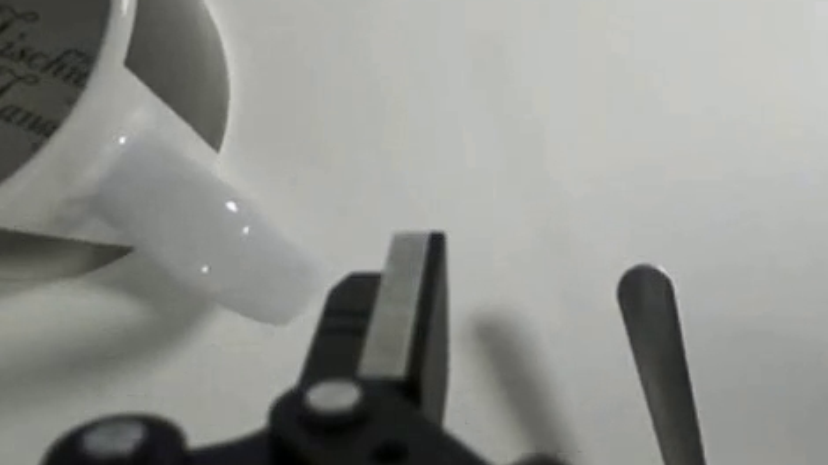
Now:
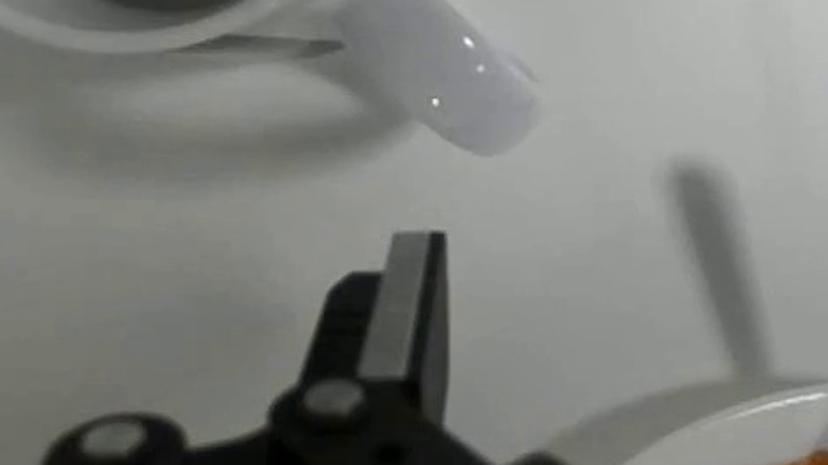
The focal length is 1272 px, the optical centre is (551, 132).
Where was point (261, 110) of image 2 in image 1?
[43, 332]
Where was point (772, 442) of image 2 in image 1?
out of view
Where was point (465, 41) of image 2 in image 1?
[229, 206]
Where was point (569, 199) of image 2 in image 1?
hidden
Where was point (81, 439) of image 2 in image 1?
on the gripper
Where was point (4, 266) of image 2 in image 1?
out of view
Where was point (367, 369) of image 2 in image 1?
on the gripper
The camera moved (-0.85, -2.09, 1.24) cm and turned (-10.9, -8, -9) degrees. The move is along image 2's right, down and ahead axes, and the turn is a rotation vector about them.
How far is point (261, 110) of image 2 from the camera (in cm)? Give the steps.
Match in image 1: (43, 332)
Lens distortion: small
With the camera's turn undone = (43, 332) rotated by (10.9, 8, 9) degrees = (236, 21)
Parallax in y = 21 - 110 = -89 px
Pixels from centre = 21 - 132 = -111 px
Depth = (focal length · move down - pixels from centre · move ahead) / parallax = (1272 · (-2.09) - (-111) · 1.24) / (-89) = (-2658.48 - (-137.64)) / (-89) = -2520.84 / (-89) = 28.3 cm
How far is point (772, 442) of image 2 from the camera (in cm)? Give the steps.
Match in image 1: out of view, so can't triangulate
Estimated depth ≈ 28.6 cm
